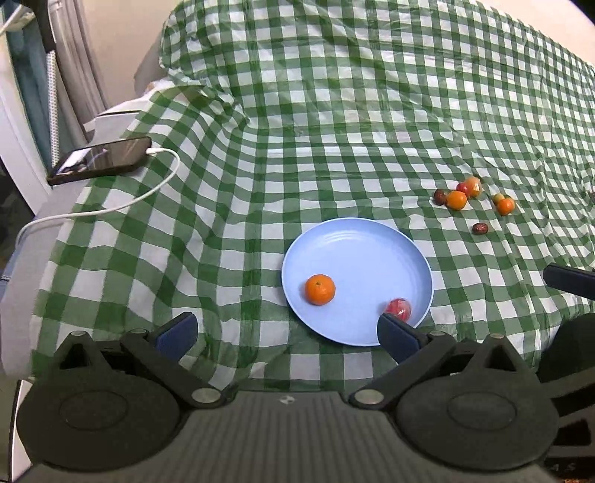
Using screen coordinates where y increases downward, is the dy needed to move a cursor from the black phone to the orange mandarin at pixel column 320, row 289 positive or negative?
Answer: Positive.
Is the horizontal gap from the dark date to the left edge bigger than half the image width?
Answer: Yes.
Would a right-to-left scan of this photo reach the dark date before the orange mandarin at pixel column 320, row 289?
Answer: Yes.
To wedge a folded napkin into the gap between the black phone and the orange mandarin at pixel column 320, row 289, which side of the black phone should it go against, from the camera's view: right or left?
Answer: Right.
Which side of the black phone would you tap to send it toward the middle of the picture, left or right?
Answer: Left.
